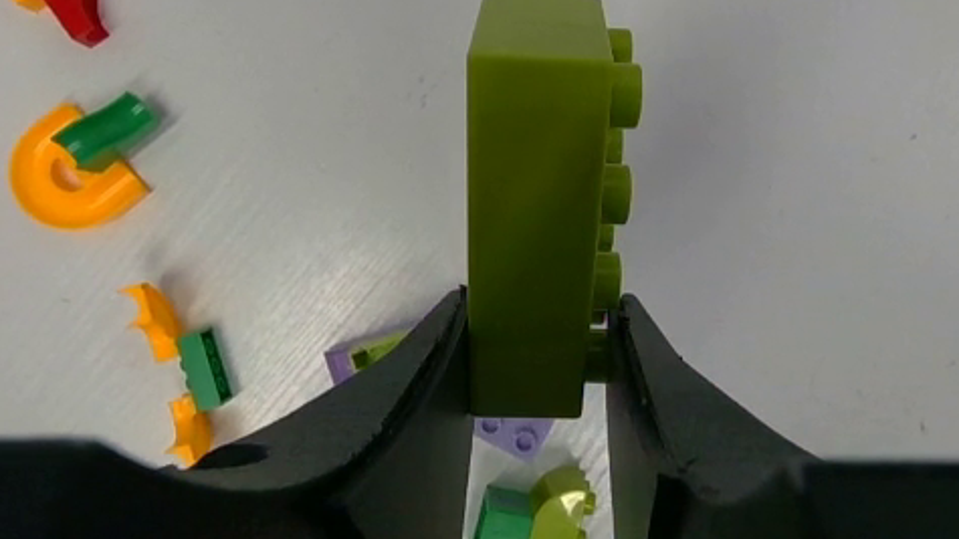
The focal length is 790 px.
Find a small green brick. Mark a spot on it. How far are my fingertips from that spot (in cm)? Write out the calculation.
Where the fingertips would meet: pixel (543, 307), depth ≈ 14.9 cm
Small green brick: pixel (198, 348), depth ≈ 31.4 cm
Ahead = object depth - fingertip depth = 31.4 - 14.9 = 16.5 cm
Right of the fingertips ≈ -14.5 cm
Down from the fingertips ≈ 3.6 cm
Straight-line distance = √(ahead² + right² + down²) = √(16.5² + (-14.5)² + 3.6²) = 22.3 cm
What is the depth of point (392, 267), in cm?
33.9
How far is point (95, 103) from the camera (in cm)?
32.5
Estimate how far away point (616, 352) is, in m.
0.117
